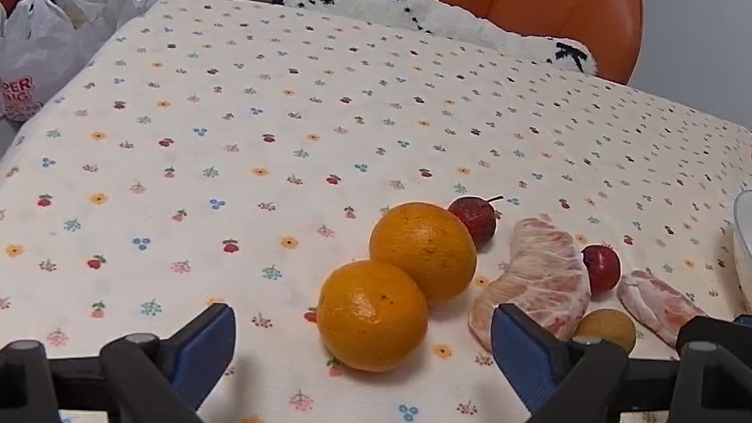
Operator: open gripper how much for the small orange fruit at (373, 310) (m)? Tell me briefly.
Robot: Approximately 0.038 meters.
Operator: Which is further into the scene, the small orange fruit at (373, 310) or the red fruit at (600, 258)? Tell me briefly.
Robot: Looks like the red fruit.
